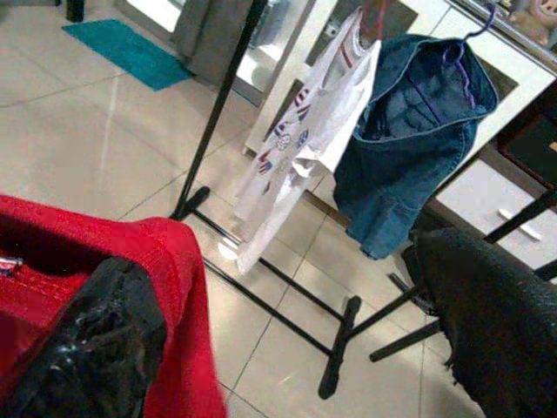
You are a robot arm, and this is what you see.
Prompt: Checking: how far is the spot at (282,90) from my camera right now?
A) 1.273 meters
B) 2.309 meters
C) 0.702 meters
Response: A

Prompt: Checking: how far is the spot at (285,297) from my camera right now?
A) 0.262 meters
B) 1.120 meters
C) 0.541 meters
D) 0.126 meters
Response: B

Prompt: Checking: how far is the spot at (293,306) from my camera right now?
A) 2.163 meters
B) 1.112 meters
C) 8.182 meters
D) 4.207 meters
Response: B

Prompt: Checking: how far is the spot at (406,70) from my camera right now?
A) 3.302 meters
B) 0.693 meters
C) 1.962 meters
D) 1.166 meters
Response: B

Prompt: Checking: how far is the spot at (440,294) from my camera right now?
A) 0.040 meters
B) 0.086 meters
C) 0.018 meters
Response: B

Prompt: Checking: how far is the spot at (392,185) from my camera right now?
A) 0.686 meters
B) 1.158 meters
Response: A

